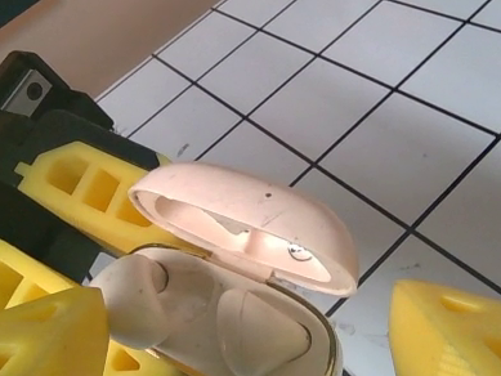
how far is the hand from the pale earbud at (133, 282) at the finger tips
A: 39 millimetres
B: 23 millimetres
B: 23 millimetres
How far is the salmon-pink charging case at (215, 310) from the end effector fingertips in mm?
12 millimetres
